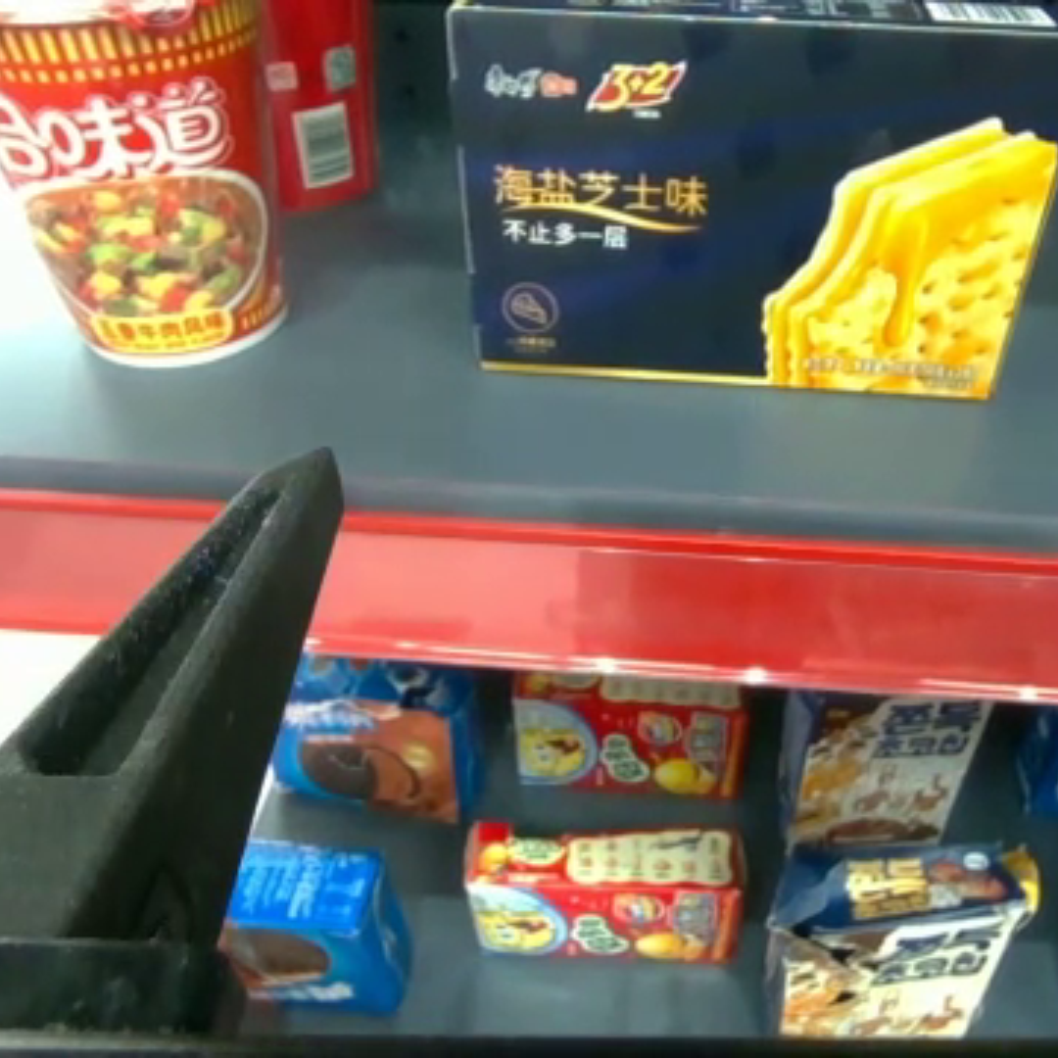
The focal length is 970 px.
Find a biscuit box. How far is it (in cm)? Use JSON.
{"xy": [759, 166], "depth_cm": 24.2}
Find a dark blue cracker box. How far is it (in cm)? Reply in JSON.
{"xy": [315, 938], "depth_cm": 47.8}
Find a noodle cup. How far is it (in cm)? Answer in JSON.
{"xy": [104, 89], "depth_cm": 23.5}
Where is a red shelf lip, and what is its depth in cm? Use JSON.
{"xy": [777, 612], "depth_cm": 23.9}
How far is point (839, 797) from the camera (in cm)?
56.2
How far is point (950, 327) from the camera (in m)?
0.26
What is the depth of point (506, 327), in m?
0.28
